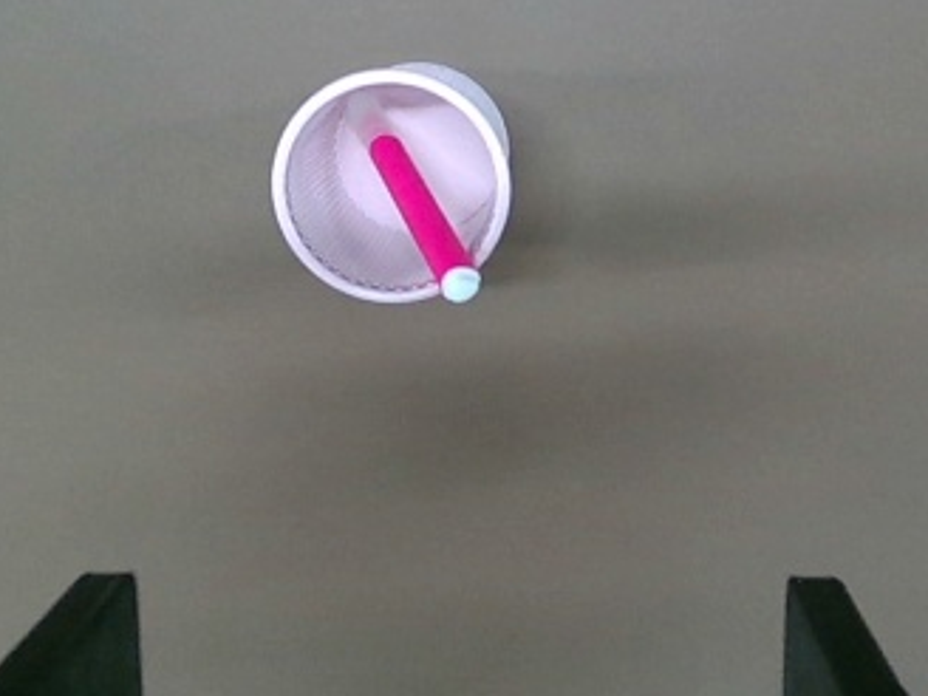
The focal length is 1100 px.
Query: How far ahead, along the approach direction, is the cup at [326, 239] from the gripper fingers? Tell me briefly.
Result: Close to 0.281 m.
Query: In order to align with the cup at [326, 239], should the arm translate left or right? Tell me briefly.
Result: Left.
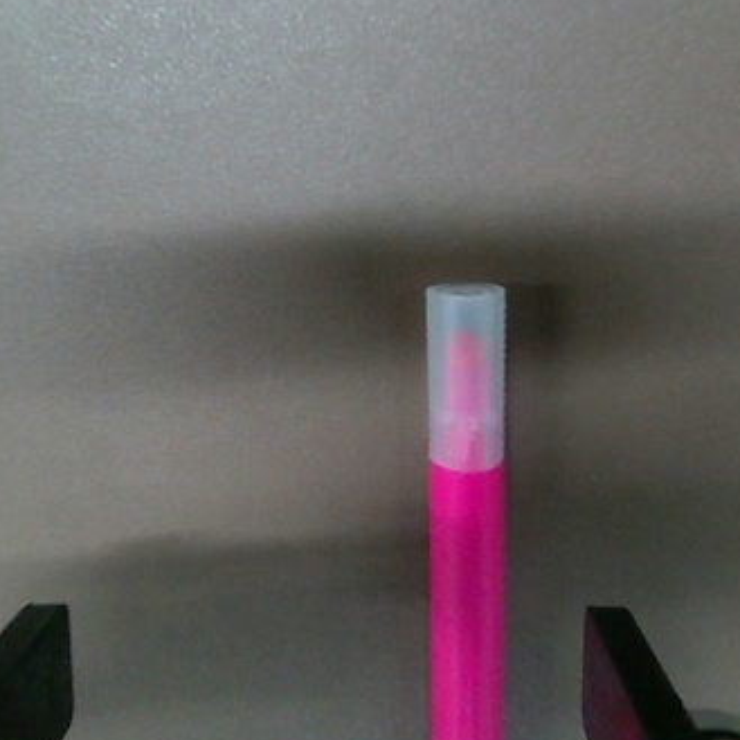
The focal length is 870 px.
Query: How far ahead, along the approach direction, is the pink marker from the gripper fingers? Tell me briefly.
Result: Close to 0.009 m.
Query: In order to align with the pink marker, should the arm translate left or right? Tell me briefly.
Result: Right.
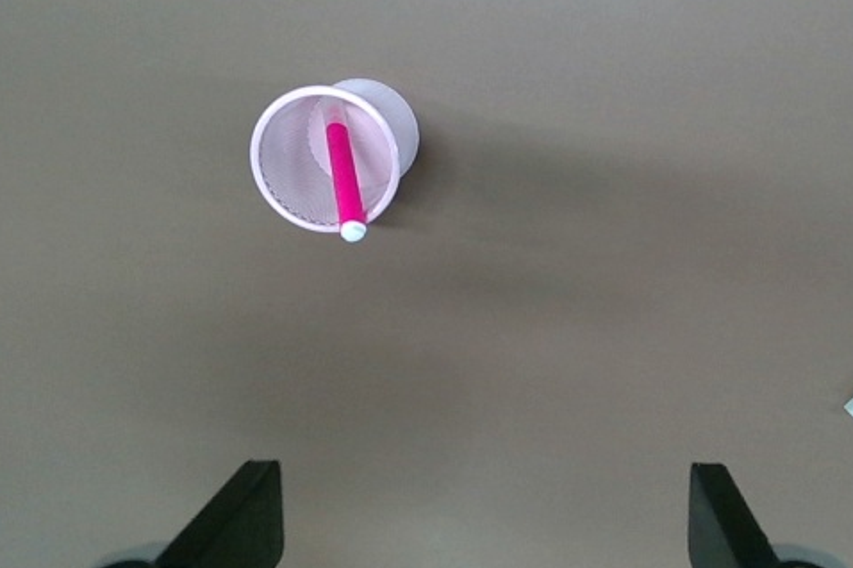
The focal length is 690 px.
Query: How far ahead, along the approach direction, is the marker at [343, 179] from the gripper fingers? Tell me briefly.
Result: Close to 0.276 m.
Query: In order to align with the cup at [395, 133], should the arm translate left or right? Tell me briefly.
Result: Left.
